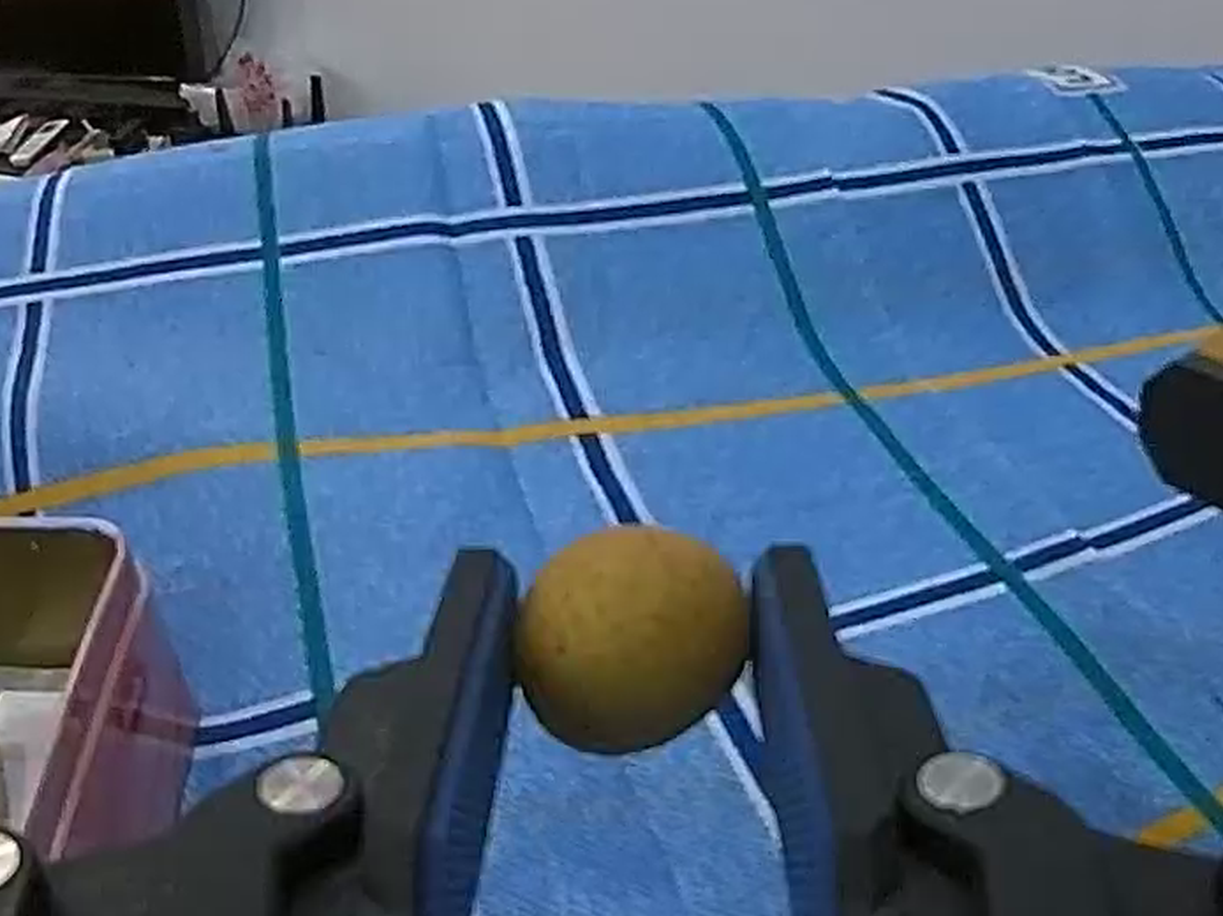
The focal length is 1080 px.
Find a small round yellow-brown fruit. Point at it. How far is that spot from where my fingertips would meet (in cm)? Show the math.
Where the fingertips would meet: at (632, 588), depth ≈ 13.1 cm
Small round yellow-brown fruit: at (638, 617), depth ≈ 10.8 cm
Forward = object depth − fingertip depth = 10.8 − 13.1 = -2.3 cm
Right of the fingertips ≈ 0.1 cm
Down from the fingertips ≈ -0.3 cm
Straight-line distance = √(forward² + right² + down²) = √((-2.3)² + 0.1² + (-0.3)²) = 2.3 cm
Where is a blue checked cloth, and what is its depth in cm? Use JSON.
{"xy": [638, 291], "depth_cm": 32.6}
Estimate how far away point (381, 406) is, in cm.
28.8
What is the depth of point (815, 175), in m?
0.35
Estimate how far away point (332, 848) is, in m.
0.07
